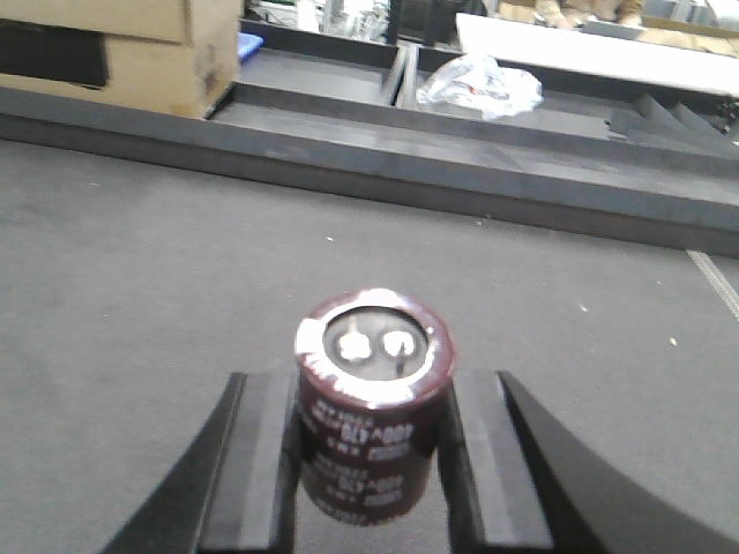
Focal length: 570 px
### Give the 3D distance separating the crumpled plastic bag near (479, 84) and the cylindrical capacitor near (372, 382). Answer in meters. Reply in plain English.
~1.37 m

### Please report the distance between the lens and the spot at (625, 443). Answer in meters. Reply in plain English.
The spot at (625, 443) sits about 0.50 m away.

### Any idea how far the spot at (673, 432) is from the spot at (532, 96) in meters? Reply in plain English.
roughly 1.10 m

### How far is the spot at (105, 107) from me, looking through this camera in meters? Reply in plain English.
Depth: 0.77 m.

